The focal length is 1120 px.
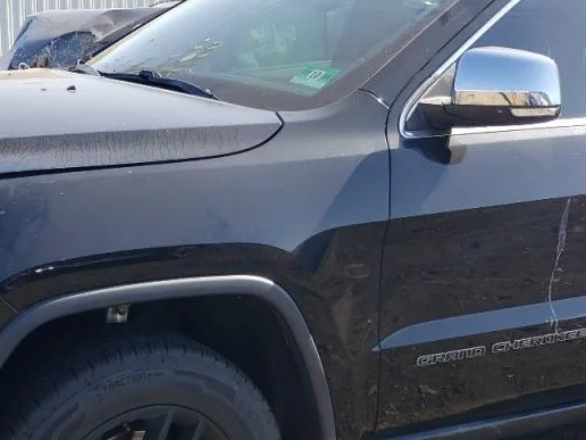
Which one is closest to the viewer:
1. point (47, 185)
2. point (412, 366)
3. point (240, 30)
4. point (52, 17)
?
point (47, 185)

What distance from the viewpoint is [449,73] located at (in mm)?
3302

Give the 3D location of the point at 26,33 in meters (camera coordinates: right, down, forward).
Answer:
(-2.18, -1.51, 9.35)

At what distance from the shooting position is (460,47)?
132 inches

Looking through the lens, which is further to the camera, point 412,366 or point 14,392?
point 412,366

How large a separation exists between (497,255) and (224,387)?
3.12 feet

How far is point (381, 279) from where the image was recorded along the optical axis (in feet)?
10.1

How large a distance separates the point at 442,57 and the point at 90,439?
1500mm

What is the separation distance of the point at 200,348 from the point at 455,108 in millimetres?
974

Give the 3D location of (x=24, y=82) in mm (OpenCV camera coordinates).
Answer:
(-817, -413, 3465)

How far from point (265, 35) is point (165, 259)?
124cm

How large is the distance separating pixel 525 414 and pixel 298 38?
1.41 metres

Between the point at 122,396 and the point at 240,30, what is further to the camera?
the point at 240,30

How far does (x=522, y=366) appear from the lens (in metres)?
3.42

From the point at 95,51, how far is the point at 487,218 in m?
1.79

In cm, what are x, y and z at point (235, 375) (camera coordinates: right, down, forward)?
(-15, 41, 294)

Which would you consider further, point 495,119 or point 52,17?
point 52,17

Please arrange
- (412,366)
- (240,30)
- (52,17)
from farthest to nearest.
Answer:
(52,17) → (240,30) → (412,366)

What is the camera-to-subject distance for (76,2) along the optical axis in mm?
22658

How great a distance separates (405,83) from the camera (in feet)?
10.6

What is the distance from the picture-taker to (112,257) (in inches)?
105

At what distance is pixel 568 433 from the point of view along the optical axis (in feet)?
15.5

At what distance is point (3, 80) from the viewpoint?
3512 millimetres
